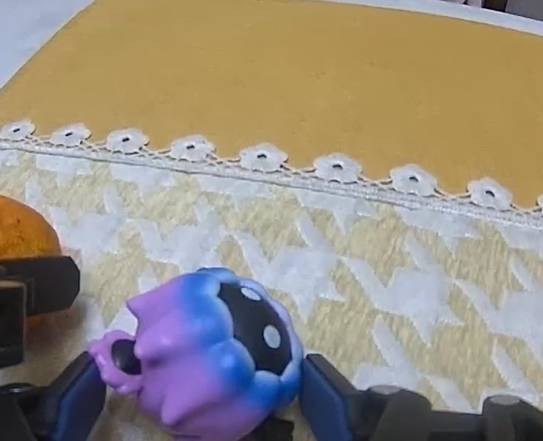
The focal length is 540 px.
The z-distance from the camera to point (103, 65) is 323 mm.
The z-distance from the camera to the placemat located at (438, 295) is 203 mm.
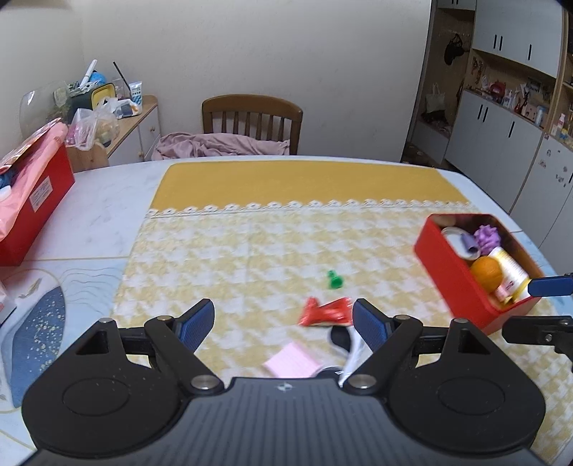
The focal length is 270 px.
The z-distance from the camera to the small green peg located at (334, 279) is 320 mm.
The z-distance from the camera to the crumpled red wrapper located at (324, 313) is 275 mm.
